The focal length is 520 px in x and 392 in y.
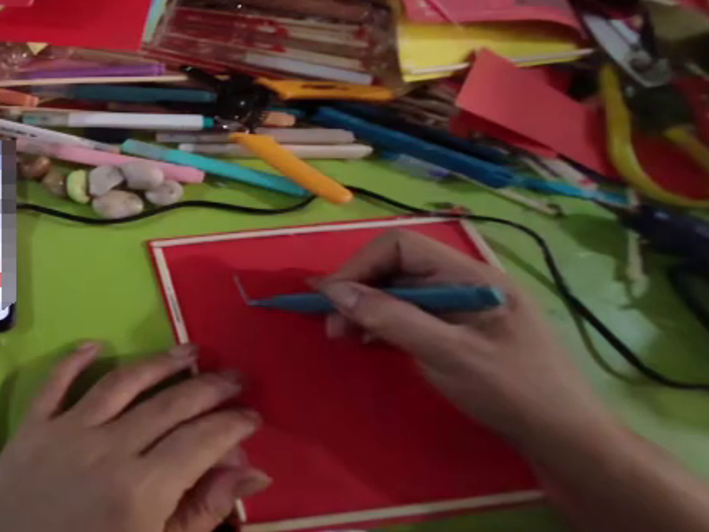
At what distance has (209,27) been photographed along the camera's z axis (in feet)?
1.107

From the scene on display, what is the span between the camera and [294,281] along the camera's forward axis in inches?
13.40

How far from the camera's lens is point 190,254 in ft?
1.021

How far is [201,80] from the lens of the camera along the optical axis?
332 mm

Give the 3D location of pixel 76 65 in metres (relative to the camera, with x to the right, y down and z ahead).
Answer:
(-0.157, -0.173, 0.299)

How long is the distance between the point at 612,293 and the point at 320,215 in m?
0.173

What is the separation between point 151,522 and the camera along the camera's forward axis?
0.224 m

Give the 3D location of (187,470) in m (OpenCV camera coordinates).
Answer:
(-0.063, 0.113, 0.238)

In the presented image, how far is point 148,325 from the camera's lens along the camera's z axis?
0.287 metres

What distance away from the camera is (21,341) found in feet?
0.824

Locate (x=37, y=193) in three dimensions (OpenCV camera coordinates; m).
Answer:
(-0.166, -0.048, 0.274)

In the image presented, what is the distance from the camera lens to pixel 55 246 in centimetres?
27.3

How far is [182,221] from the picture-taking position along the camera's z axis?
316mm
